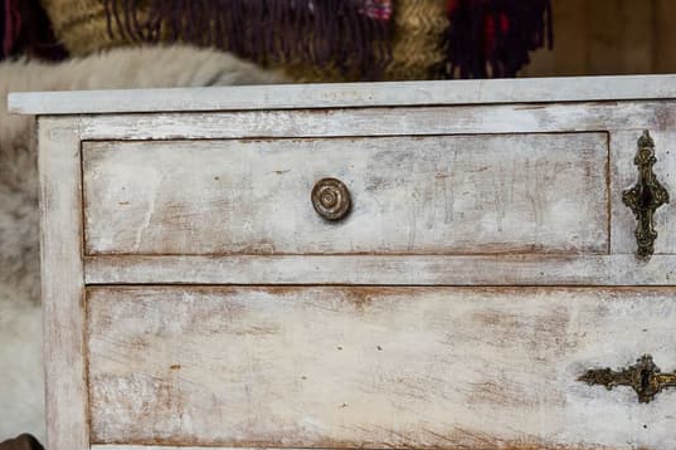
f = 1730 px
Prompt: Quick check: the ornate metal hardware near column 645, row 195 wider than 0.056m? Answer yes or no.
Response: no

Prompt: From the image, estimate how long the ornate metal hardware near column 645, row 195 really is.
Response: about 0.10m

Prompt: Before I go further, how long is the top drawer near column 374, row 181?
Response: about 0.44m

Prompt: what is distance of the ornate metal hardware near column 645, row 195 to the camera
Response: about 1.41m

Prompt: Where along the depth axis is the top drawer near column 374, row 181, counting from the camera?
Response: about 1.45m

